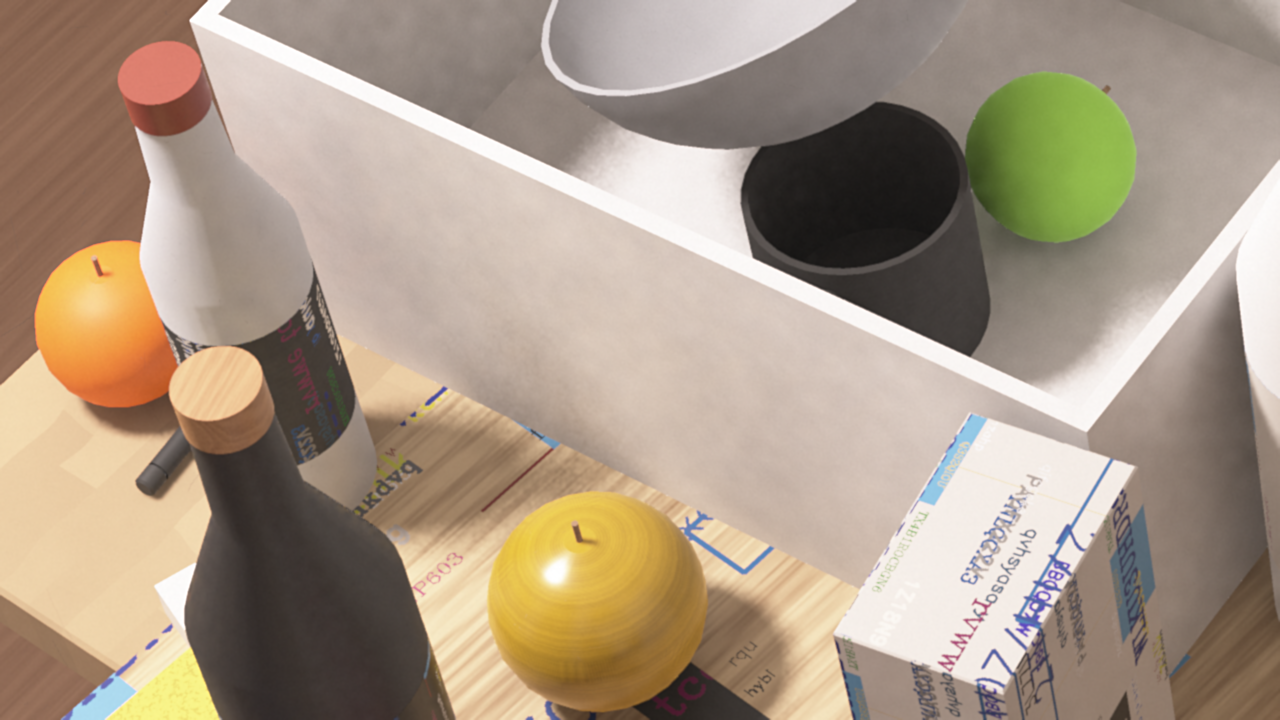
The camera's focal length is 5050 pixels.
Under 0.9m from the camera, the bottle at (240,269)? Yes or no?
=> No.
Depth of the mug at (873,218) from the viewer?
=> 1.97m.
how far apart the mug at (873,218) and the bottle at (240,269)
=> 0.28m.
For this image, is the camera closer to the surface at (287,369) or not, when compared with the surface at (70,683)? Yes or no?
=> Yes.
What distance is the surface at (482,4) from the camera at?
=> 2.02m.
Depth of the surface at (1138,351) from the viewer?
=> 1.70m.
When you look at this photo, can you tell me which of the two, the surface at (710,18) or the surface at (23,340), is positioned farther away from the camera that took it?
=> The surface at (23,340).
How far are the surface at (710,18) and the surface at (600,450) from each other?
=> 0.18m.
